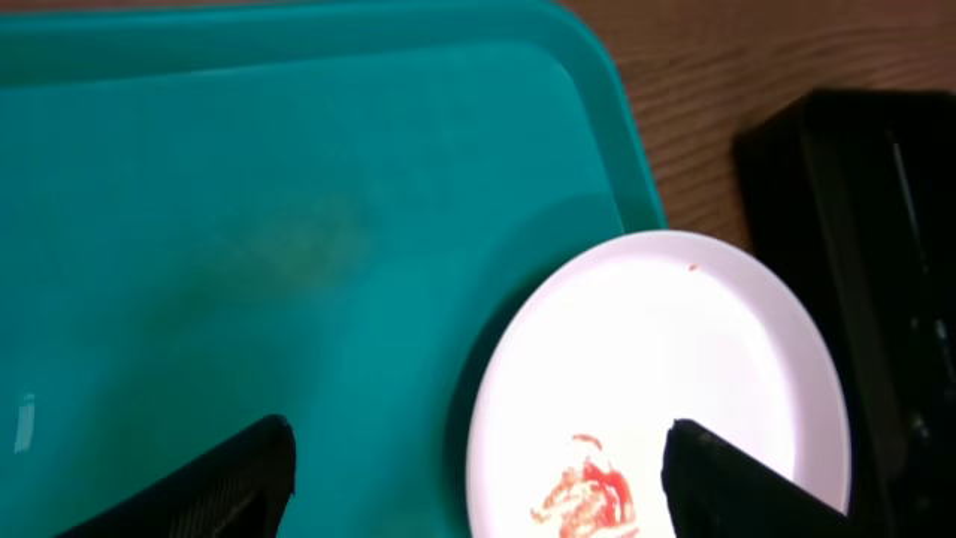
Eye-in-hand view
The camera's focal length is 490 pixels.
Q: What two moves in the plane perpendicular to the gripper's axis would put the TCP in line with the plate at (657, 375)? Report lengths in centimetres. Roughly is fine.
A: It's 8 cm right and 7 cm down.
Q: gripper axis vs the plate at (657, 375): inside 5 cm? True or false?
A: false
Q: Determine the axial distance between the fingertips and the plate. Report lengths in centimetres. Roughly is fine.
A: Around 11 cm to go.
